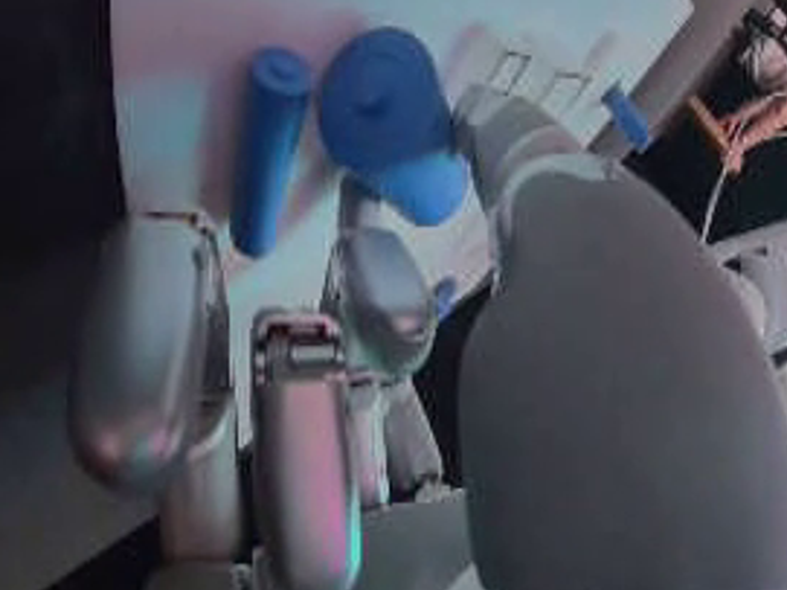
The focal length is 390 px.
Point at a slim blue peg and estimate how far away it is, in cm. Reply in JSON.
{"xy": [268, 143], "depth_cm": 8.1}
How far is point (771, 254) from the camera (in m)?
0.335
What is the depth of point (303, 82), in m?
0.078
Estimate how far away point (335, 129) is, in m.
0.106
